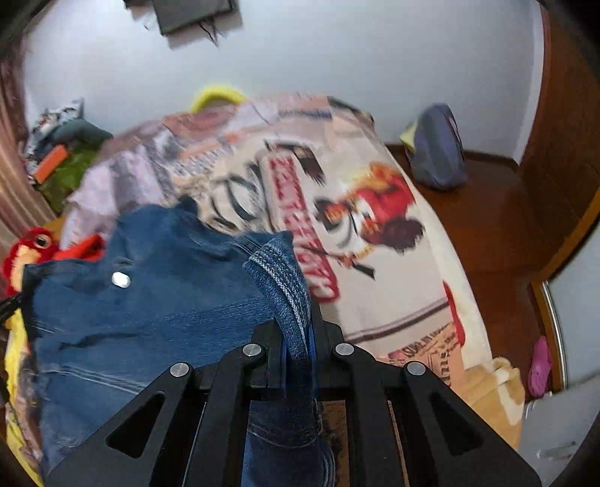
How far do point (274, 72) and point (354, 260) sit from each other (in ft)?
3.680

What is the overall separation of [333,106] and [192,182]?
361 millimetres

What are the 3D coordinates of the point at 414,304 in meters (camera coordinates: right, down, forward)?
(0.126, 0.058, 0.211)

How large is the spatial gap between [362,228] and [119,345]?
1.048 ft

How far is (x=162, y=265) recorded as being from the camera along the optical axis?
0.206 meters

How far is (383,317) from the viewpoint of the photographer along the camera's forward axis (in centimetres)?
20.9

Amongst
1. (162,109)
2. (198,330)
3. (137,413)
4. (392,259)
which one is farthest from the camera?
(162,109)

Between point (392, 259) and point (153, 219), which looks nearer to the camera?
point (153, 219)

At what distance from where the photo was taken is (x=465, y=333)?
195 millimetres

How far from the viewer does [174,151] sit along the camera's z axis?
452 millimetres

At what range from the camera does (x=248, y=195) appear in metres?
0.327

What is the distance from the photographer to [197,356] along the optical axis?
0.157m

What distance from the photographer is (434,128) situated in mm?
902

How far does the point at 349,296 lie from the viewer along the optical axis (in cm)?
22.9

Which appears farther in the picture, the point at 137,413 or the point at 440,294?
the point at 440,294

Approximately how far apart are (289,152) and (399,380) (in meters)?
0.354

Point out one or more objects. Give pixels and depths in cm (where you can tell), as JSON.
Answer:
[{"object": "grey bag", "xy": [437, 149], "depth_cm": 92.3}, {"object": "printed blanket", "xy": [337, 209], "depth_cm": 32.0}, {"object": "pink shoe", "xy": [540, 367]}, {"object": "jacket", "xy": [149, 318], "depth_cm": 18.0}]

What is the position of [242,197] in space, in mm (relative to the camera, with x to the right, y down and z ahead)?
(-73, -73, 327)
